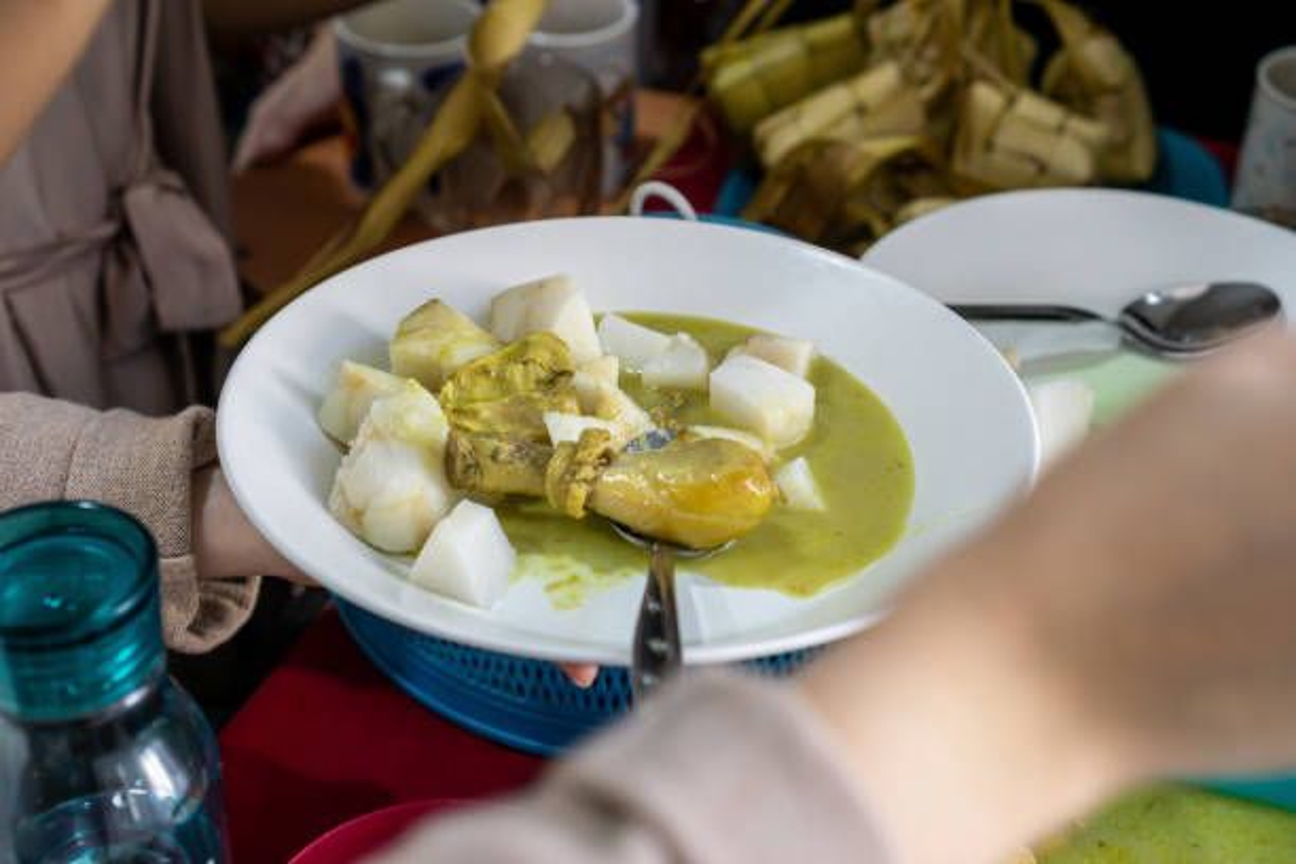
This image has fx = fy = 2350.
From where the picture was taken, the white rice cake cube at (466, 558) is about 71.6 centimeters away.
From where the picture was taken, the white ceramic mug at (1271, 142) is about 105.7 centimeters away.
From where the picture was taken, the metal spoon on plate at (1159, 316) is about 95.7 centimeters away.
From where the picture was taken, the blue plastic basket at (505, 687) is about 78.3 centimeters away.
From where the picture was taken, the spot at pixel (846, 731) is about 50.9 centimeters away.
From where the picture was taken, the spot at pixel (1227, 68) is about 121.7 centimeters away.
